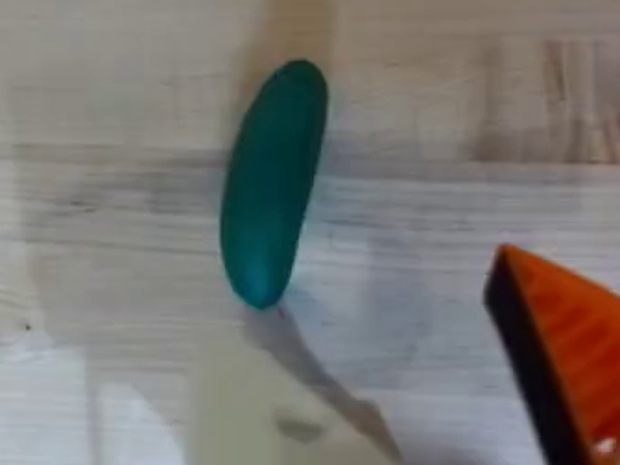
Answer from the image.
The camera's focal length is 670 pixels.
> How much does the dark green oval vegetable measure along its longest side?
8.9 cm.
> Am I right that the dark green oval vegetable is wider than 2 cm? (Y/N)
Y.
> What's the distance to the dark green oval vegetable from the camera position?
24.0 cm.
